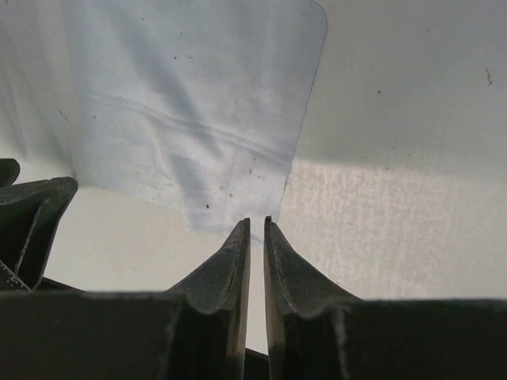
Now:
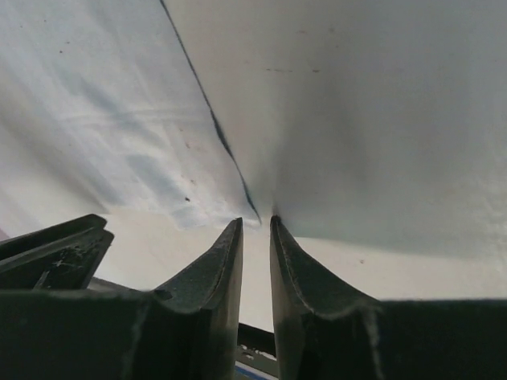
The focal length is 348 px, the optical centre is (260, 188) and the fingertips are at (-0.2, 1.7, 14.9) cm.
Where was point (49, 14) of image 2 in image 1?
[191, 33]
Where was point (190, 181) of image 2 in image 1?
[228, 194]
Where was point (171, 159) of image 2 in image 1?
[221, 173]
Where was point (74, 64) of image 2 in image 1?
[181, 72]
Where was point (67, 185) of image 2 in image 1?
[34, 141]
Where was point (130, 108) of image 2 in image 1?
[213, 124]
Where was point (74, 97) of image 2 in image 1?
[151, 92]
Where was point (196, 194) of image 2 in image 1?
[224, 205]
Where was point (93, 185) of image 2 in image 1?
[91, 157]
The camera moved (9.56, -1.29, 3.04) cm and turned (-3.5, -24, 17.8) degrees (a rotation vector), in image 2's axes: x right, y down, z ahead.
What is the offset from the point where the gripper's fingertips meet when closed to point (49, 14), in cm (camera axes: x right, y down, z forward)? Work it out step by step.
Match in image 1: (191, 33)
Lens distortion: small
Corrected for the turn = (191, 33) rotated by (3.5, 24, -17.8) degrees = (288, 17)
Shift in x = 288 − 49 = 239 px
Pixels from centre = 288 − 260 = 28 px
Depth = (focal length × move right − pixels from centre × move ahead) ÷ shift = (348 × 9.56 − 28 × 3.04) ÷ 239 = (3326.88 − 85.12) ÷ 239 = 3241.76 ÷ 239 = 13.6 cm
Right of the camera ≈ -8.4 cm
Down from the camera ≈ -6.9 cm
From the fingertips = (right, down, depth) − fingertips = (-8.4, -6.9, 13.6) − (-0.2, 1.7, 14.9) = (-8.2, -8.6, -1.3) cm
Between the fingers? no
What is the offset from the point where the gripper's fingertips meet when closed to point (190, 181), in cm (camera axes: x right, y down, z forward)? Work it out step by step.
Match in image 1: (228, 194)
Lens distortion: small
Corrected for the turn = (228, 194) rotated by (3.5, 24, -17.8) degrees = (376, 159)
Shift in x = 376 − 190 = 186 px
Pixels from centre = 376 − 260 = 116 px
Depth = (focal length × move right − pixels from centre × move ahead) ÷ shift = (348 × 9.56 − 116 × 3.04) ÷ 186 = (3326.88 − 352.64) ÷ 186 = 2974.24 ÷ 186 = 16.0 cm
Right of the camera = (x − centre x) × depth ÷ focal length = (190 − 260) × 16.0 ÷ 348 = -3.2 cm
Down from the camera = (y − centre y) × depth ÷ focal length = (181 − 188) × 16.0 ÷ 348 = -0.3 cm
From the fingertips = (right, down, depth) − fingertips = (-3.2, -0.3, 16.0) − (-0.2, 1.7, 14.9) = (-3.0, -2.0, 1.1) cm
Between the fingers? no
